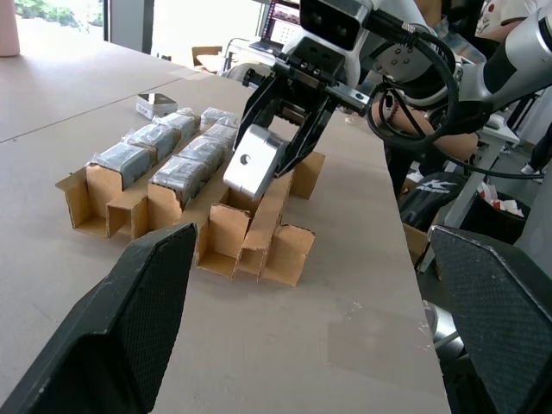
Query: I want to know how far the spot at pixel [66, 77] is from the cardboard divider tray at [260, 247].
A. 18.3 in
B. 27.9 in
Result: A
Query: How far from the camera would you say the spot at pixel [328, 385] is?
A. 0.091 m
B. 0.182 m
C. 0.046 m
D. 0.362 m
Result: B
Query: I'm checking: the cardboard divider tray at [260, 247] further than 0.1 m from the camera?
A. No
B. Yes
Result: B
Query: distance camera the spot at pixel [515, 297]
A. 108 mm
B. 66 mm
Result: B
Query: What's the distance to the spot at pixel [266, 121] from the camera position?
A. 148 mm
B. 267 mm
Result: B
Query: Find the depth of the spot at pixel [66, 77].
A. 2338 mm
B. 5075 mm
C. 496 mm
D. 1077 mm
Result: C
